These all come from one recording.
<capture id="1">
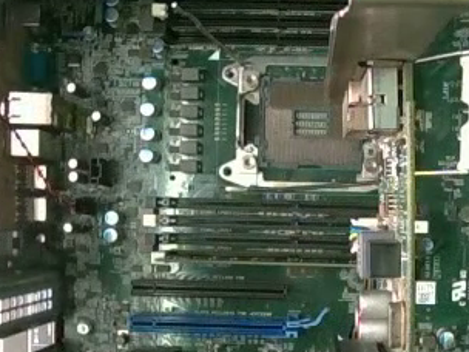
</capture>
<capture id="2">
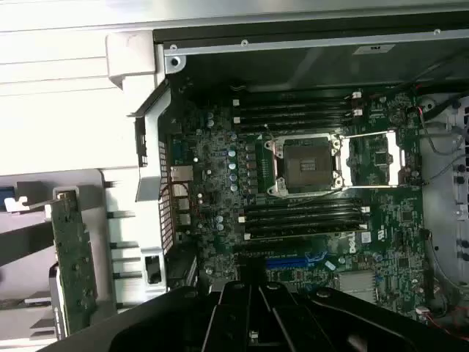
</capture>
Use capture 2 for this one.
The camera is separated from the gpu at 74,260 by 31.1 centimetres.
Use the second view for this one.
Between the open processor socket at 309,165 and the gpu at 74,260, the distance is 28.8 centimetres.
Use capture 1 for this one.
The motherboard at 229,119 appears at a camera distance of 35.8 centimetres.
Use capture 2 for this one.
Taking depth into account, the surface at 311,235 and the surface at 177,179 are 17.4 centimetres apart.
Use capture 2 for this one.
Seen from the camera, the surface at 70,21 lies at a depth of 34.1 centimetres.
